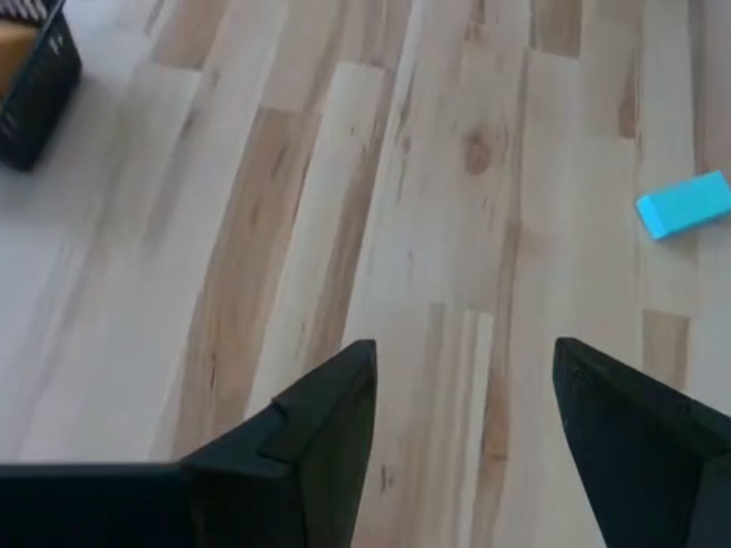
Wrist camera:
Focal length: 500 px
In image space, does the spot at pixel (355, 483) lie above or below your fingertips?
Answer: below
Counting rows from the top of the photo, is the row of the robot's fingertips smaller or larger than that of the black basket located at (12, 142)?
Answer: larger
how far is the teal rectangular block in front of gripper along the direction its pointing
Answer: 9.0 inches
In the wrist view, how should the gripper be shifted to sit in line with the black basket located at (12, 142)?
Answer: left by 9.8 inches; up by 1.3 inches
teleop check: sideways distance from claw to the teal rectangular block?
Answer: right by 6.7 inches
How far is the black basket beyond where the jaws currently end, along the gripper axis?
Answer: 7.6 inches
